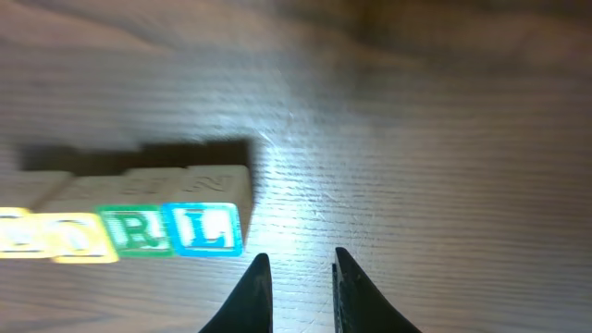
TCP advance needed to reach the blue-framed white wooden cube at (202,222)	3.2 centimeters
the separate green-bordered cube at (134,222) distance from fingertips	7.5 centimeters
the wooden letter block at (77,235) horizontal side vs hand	Left
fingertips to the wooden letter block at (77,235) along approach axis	3.4 centimeters
